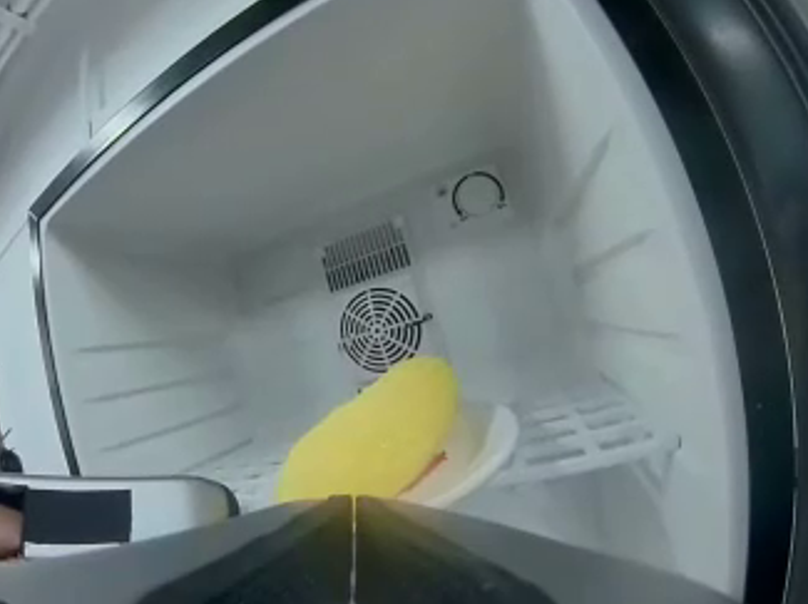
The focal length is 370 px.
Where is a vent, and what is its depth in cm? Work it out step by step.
Position in the image: (376, 252)
Endpoints: (327, 272), (404, 241)
Size in the image = √((404 - 327)² + (272 - 241)²) = 83 px
Actual size ≈ 8.2 cm
Distance = focal length · actual size / size in the image = 370 · 8.2 / 83 = 36.6 cm
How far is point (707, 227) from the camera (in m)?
0.094
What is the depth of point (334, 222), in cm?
37.3
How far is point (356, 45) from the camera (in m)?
0.173
